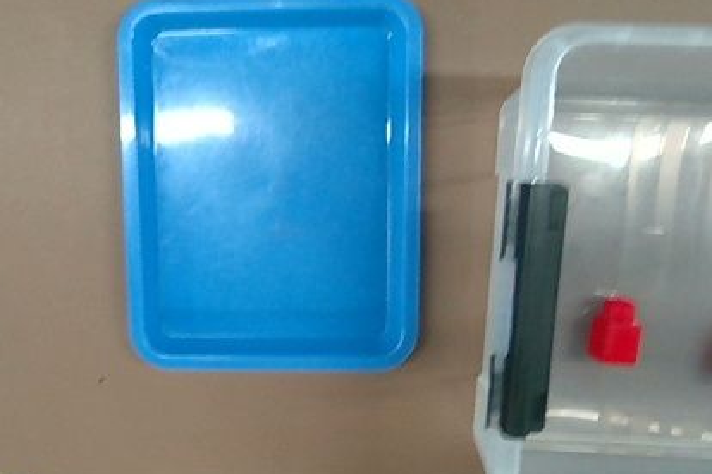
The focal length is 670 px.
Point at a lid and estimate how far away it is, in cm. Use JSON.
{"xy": [269, 109], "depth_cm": 60.6}
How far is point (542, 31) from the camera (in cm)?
58.5
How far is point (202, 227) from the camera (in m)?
0.63
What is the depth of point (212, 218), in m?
0.62
